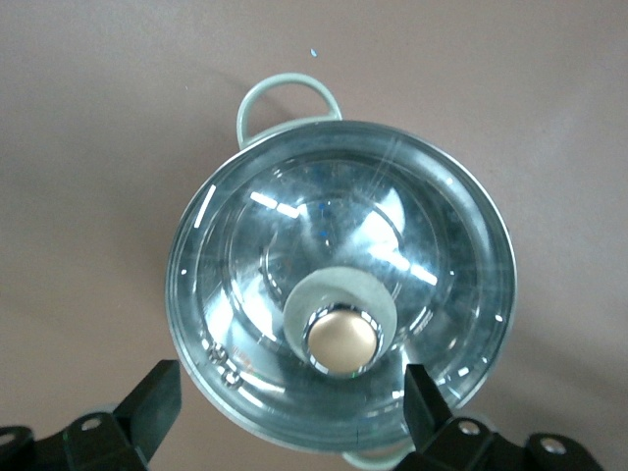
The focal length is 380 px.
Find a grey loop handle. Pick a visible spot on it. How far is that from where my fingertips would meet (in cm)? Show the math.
Where the fingertips would meet: at (293, 383), depth ≈ 16.4 cm
Grey loop handle: at (290, 78), depth ≈ 24.2 cm
Forward = object depth - fingertip depth = 24.2 - 16.4 = 7.8 cm
Right of the fingertips ≈ -0.6 cm
Down from the fingertips ≈ -16.6 cm
Distance = √(forward² + right² + down²) = √(7.8² + (-0.6)² + (-16.6)²) = 18.4 cm
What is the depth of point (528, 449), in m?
0.10
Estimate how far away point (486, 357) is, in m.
0.26
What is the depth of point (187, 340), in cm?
26.8
